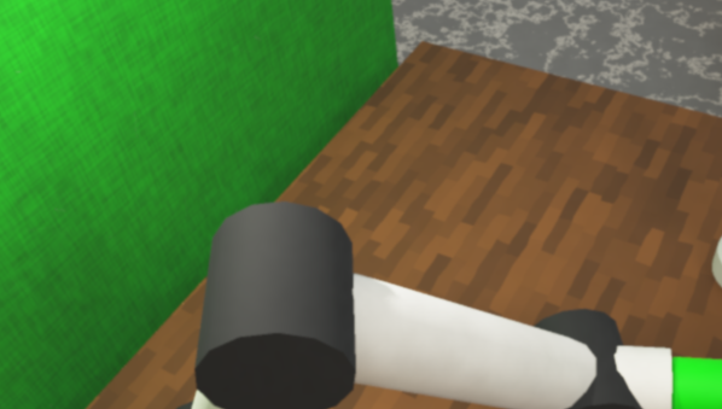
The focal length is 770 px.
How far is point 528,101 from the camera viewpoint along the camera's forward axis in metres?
1.008

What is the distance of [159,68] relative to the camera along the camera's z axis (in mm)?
782

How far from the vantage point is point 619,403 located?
22.62 inches

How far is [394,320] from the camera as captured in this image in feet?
1.487

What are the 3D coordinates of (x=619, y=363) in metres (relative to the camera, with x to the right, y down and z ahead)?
(0.208, 0.128, 0.602)

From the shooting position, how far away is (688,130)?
36.72 inches

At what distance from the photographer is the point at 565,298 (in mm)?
778

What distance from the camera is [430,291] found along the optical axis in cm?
80.7

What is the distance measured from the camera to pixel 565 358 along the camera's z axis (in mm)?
569

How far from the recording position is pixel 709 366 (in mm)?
590

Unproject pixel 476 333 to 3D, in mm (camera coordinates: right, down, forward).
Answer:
(76, 86, 504)

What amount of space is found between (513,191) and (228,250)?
1.747 ft

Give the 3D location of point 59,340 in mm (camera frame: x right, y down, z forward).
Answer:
(-295, 134, 779)
